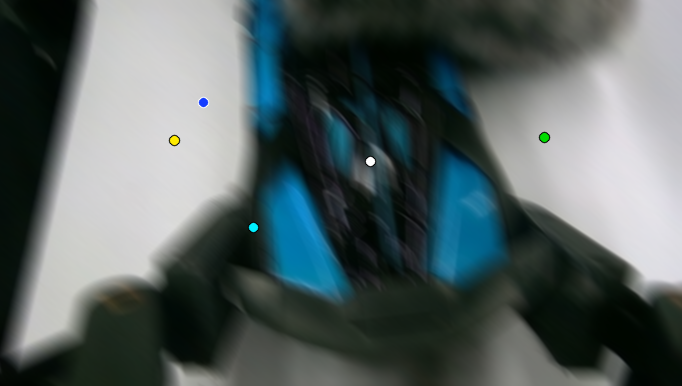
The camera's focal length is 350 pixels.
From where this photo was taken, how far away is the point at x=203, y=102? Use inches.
5.1 inches.
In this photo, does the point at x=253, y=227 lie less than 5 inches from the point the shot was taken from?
Yep.
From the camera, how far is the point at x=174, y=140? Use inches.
4.8 inches.
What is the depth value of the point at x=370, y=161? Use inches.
3.0 inches.
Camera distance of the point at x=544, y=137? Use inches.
4.9 inches.
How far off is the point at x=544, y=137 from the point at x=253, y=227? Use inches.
4.3 inches.
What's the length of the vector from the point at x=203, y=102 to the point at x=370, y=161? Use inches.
3.2 inches.
